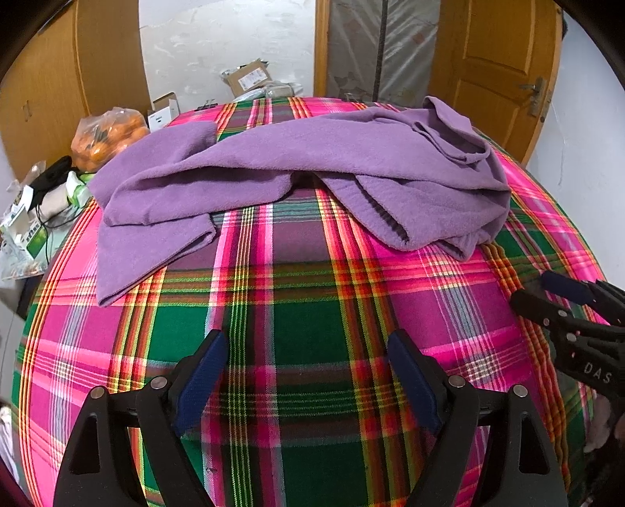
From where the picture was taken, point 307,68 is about 95.9 cm away.
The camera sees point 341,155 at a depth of 17.3 cm.
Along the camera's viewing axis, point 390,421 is 9.9 cm out.
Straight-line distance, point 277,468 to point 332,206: 18.7 cm.
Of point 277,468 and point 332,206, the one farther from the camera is point 332,206.
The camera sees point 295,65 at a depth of 94.0 cm.
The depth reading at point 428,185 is 16.9 cm.
